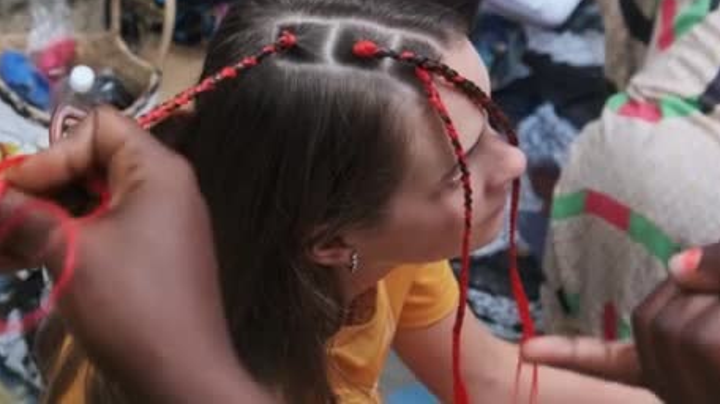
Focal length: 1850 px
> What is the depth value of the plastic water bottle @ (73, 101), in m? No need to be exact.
2.0
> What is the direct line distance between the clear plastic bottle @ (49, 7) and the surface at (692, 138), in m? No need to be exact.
1.0
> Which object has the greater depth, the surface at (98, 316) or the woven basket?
woven basket
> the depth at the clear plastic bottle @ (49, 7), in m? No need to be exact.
2.5
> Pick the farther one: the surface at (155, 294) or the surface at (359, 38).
surface at (359, 38)
